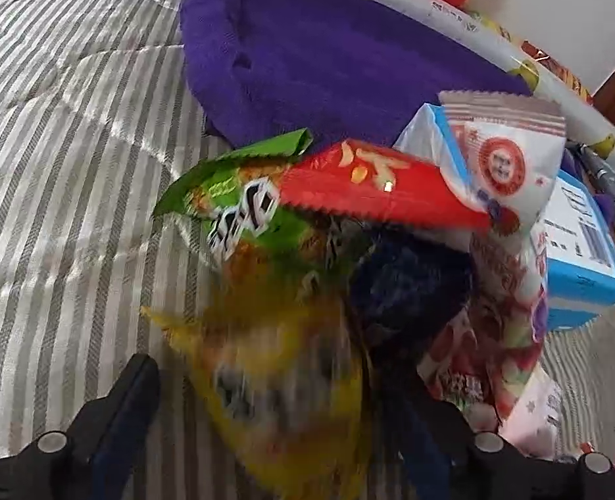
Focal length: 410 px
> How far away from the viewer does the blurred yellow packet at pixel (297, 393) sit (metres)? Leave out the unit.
0.107
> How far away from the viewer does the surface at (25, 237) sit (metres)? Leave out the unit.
0.122
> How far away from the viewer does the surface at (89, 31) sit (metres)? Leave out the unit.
0.198
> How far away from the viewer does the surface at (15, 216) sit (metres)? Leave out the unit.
0.124
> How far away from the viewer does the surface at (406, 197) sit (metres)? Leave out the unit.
0.100
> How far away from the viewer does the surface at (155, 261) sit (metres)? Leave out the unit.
0.141
